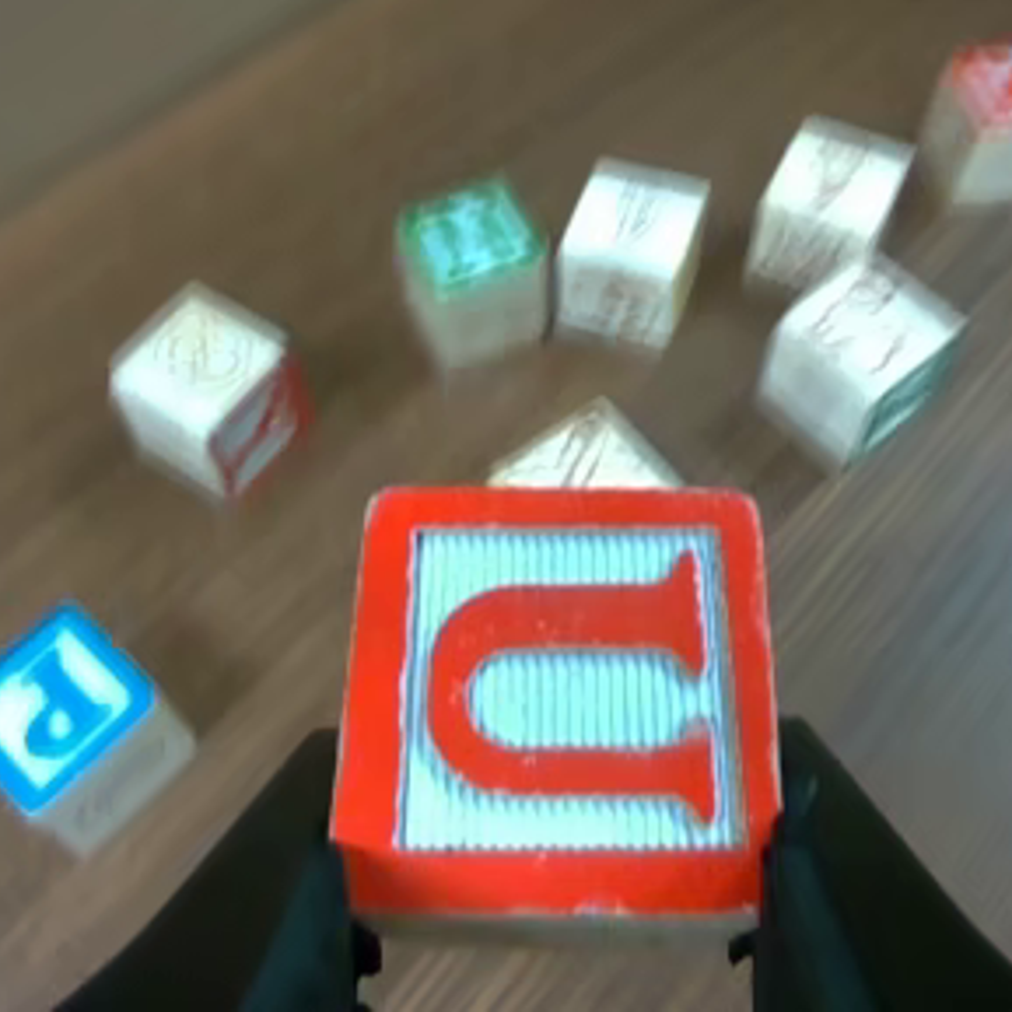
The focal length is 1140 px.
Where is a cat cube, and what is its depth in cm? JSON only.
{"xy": [64, 726], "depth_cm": 21.4}
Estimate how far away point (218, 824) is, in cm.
23.3
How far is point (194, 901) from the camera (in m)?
0.065
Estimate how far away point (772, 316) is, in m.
0.308
